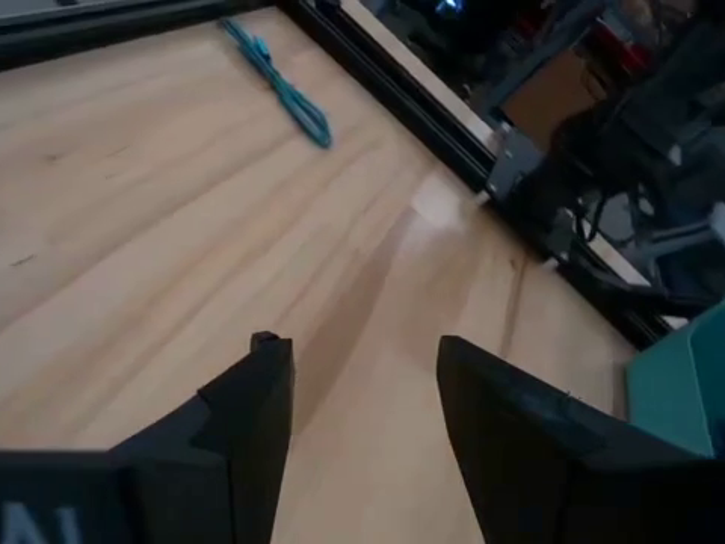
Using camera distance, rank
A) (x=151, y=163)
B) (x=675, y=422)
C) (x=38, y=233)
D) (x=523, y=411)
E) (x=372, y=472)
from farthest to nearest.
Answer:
(x=675, y=422)
(x=151, y=163)
(x=372, y=472)
(x=38, y=233)
(x=523, y=411)

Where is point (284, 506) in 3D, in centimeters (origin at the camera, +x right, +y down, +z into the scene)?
(-4.0, 11.9, 24.4)

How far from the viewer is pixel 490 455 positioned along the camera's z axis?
8.2 centimetres

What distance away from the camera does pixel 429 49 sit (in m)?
3.085

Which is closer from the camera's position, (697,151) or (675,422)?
(675,422)

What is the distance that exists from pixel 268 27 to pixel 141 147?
253 millimetres

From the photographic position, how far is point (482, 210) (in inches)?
21.84

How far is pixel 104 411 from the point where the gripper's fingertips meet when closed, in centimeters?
16.7

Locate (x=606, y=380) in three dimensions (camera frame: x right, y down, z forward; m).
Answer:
(0.247, 0.110, 0.511)

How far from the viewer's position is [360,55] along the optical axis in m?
0.552

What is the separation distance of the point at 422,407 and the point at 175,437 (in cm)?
29.3

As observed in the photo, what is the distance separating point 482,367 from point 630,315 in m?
0.577

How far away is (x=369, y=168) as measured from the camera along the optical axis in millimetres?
462

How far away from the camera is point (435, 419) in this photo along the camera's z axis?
0.339 meters

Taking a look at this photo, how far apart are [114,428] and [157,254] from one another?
102 mm

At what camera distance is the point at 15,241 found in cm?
23.1

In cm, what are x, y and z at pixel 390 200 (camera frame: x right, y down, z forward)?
(2.5, -6.6, 45.4)

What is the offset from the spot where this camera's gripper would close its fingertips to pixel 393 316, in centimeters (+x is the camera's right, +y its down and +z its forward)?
(2.0, 1.3, 26.1)

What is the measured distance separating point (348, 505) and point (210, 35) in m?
0.397

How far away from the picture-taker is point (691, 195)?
234.5 centimetres

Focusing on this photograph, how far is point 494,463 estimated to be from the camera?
81mm

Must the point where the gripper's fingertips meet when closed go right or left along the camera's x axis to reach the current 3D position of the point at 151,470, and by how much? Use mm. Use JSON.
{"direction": "left", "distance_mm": 18}

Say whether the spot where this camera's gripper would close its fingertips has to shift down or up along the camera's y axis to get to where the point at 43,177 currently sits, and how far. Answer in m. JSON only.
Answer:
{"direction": "up", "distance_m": 0.073}

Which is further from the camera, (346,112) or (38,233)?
(346,112)

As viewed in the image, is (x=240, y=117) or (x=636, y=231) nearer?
(x=240, y=117)

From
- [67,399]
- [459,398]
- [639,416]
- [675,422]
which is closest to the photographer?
[459,398]

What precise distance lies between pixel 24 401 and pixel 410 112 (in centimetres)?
46.7
